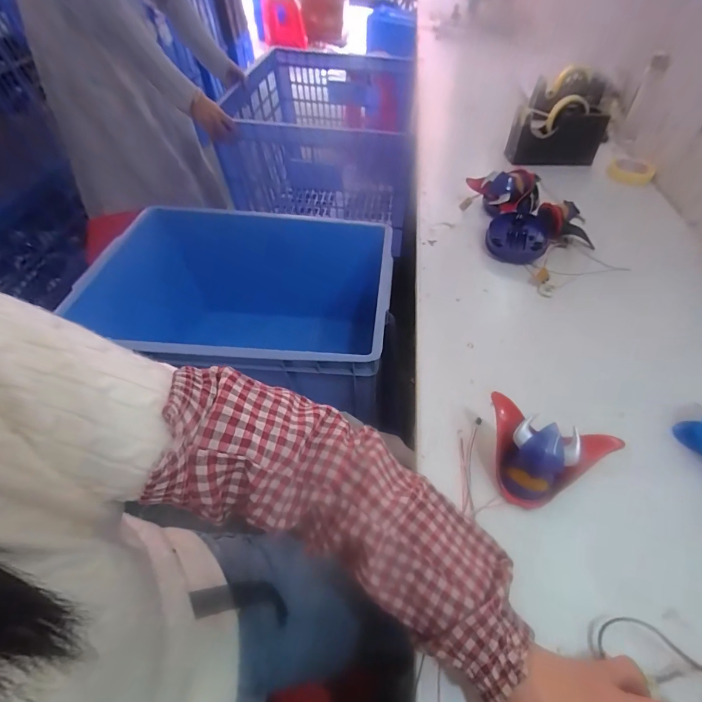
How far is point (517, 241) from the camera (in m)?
0.625
